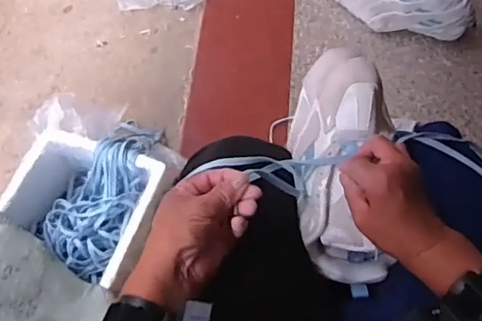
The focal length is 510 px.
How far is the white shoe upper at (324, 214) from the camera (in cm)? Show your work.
Edge pixels: (340, 48), (340, 282)
True size ≈ 25.6 cm
Apparent size = 282 - 48 = 234 px
Depth = focal length × true size / apparent size = 510 × 25.6 / 234 = 55.8 cm
